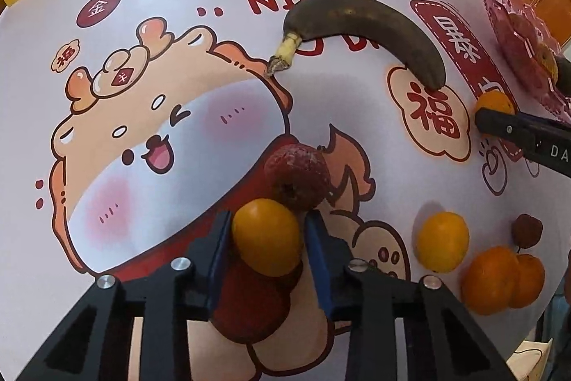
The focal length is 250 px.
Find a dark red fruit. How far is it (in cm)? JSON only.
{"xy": [296, 175], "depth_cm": 11.1}
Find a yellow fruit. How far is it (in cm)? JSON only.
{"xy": [267, 237], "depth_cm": 10.3}
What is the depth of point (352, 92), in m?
0.160
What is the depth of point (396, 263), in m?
0.123
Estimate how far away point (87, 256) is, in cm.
11.5
